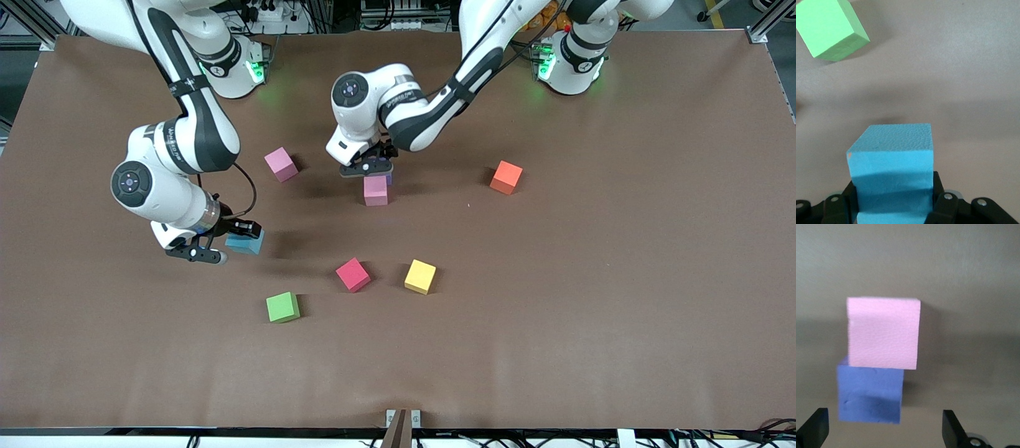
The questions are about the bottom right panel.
**move needed by the fingertips to reach the purple block at (870, 394), gripper frame
Measure in centimetres. No need to be exact. Say it as you would aloud.**
two centimetres to the left, one centimetre up and two centimetres forward

